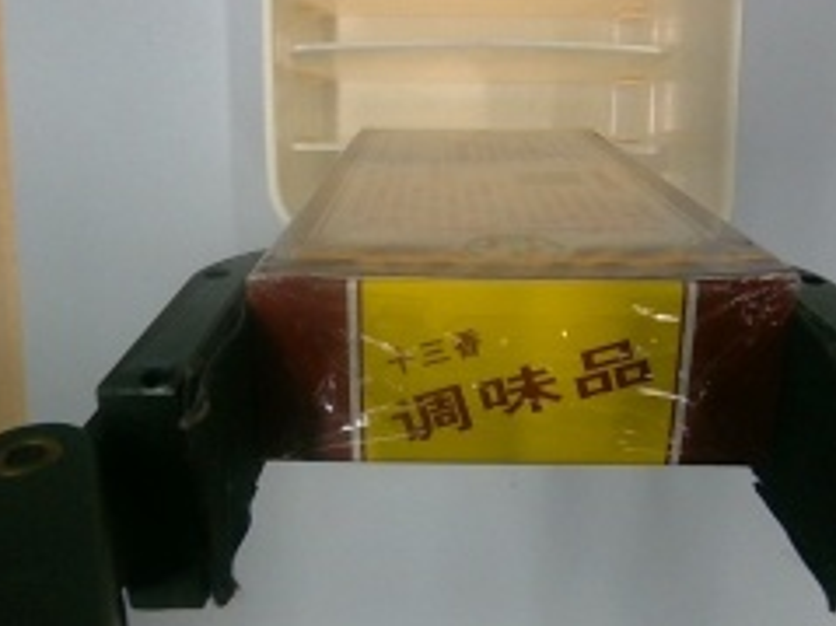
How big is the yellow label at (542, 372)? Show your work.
Actual span ≈ 3.5 cm
Edges: (362, 372), (676, 372)
Span in the image = 676 − 362 = 314 px
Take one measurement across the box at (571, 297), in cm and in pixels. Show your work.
Actual span ≈ 5.9 cm
Edges: (250, 297), (795, 297)
Span in the image = 795 − 250 = 545 px
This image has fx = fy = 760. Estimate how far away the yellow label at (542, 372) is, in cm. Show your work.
Distance = focal length × actual span ÷ span in the image = 760 × 3.5 ÷ 314 = 8.5 cm
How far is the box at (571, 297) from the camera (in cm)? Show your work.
Distance = focal length × actual span ÷ span in the image = 760 × 5.9 ÷ 545 = 8.2 cm
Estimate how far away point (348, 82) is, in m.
0.307
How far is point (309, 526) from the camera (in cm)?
34.1
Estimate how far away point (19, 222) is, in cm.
31.7
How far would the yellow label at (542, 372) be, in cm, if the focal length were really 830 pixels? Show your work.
Distance = focal length × actual span ÷ span in the image = 830 × 3.5 ÷ 314 = 9.3 cm
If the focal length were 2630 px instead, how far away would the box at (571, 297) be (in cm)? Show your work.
Distance = focal length × actual span ÷ span in the image = 2630 × 5.9 ÷ 545 = 28.5 cm
